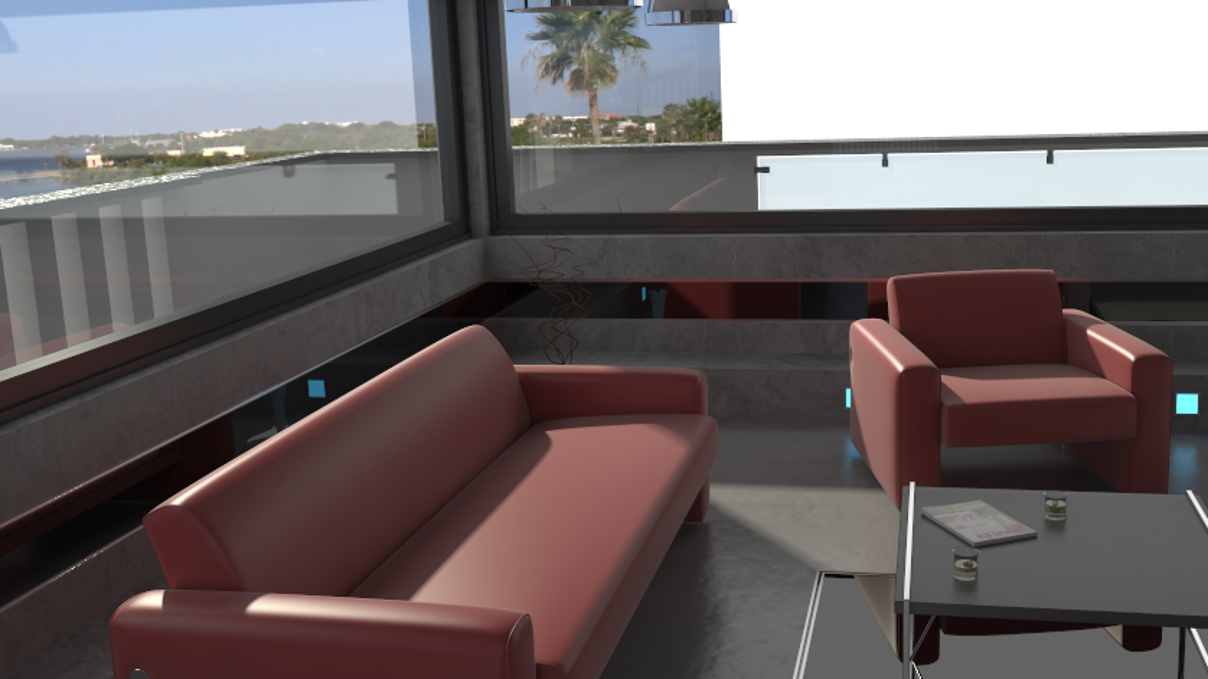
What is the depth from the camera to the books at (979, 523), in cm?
413.9
